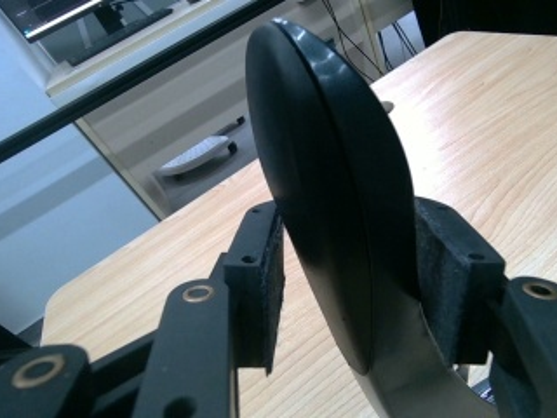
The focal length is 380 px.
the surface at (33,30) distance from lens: 1.53 m
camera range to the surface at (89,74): 1.25 m
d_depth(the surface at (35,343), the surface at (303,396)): 1.19 m
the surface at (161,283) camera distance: 0.48 m
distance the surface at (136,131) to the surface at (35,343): 0.88 m
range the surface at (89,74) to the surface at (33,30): 0.51 m
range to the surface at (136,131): 1.45 m
